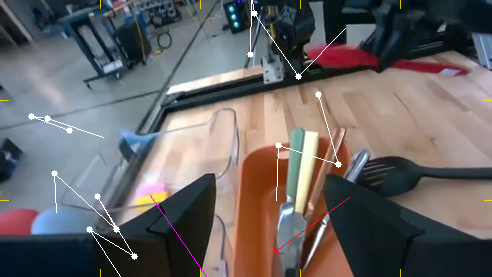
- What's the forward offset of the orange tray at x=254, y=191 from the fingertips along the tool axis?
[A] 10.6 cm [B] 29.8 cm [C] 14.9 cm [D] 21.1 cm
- D
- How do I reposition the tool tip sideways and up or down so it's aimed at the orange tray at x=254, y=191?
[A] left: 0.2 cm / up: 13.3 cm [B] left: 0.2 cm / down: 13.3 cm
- B
